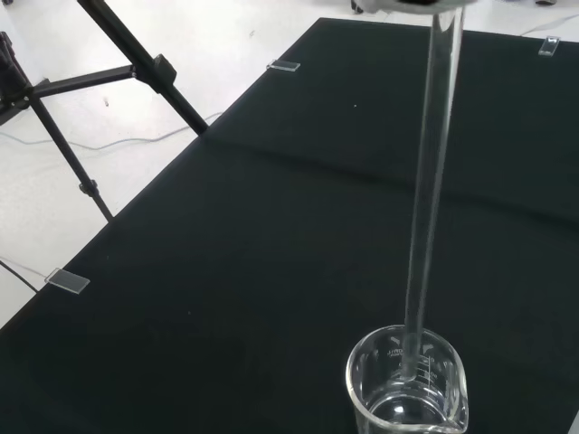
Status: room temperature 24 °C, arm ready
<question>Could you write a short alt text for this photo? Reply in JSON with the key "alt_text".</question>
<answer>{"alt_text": "A clear rod or tube reaching down into a glass beaker on a black surface, with black metal legs standing on a pale floor at the left"}</answer>
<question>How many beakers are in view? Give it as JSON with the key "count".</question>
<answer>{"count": 1}</answer>
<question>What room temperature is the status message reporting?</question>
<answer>The status message reports a room temperature of 24 °C.</answer>
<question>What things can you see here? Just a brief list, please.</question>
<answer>Glass beaker, clear rod or tube, black tabletop, black stand legs, clear clips, cable</answer>
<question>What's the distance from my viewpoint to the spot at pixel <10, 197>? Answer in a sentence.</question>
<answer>The camera's distance to the spot at pixel <10, 197> comes out to 178.7cm.</answer>
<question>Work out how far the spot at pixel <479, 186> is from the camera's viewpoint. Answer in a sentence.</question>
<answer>From the lens, the spot at pixel <479, 186> is about 55.5cm away.</answer>
